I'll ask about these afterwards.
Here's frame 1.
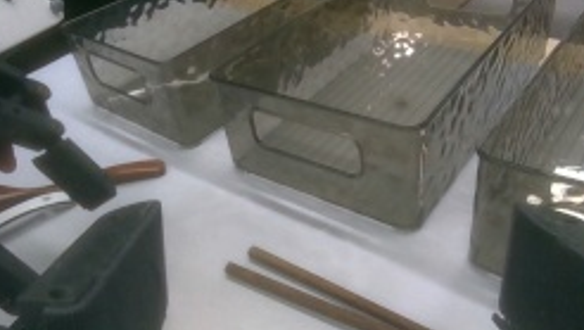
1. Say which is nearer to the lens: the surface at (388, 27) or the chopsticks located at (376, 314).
That's the chopsticks located at (376, 314).
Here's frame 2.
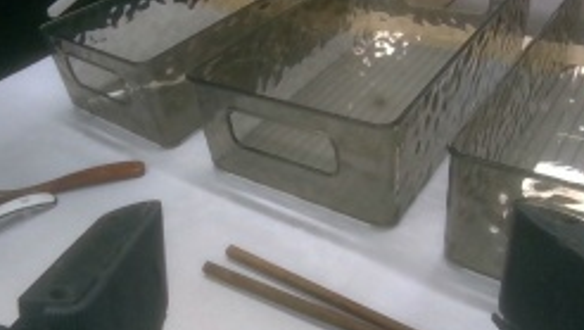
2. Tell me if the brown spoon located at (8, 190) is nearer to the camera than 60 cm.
Yes
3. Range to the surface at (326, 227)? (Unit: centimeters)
About 32.4 cm from the camera.
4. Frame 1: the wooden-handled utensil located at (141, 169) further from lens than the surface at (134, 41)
No
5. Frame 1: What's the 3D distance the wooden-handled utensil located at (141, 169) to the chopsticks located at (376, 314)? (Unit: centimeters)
It comes to 21.5 cm.
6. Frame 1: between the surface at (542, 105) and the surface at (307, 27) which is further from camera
My answer is the surface at (307, 27).
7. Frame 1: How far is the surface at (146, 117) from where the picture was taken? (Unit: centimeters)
43.4 cm from the camera.
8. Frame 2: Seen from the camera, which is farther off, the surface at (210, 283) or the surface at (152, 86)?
It would be the surface at (152, 86).
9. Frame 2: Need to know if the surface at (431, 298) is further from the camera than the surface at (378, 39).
No
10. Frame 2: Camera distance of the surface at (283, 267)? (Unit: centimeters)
30.3 cm or so.
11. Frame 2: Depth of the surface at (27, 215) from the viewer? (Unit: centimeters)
Approximately 37.5 cm.
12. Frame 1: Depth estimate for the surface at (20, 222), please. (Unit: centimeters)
Around 37.1 cm.
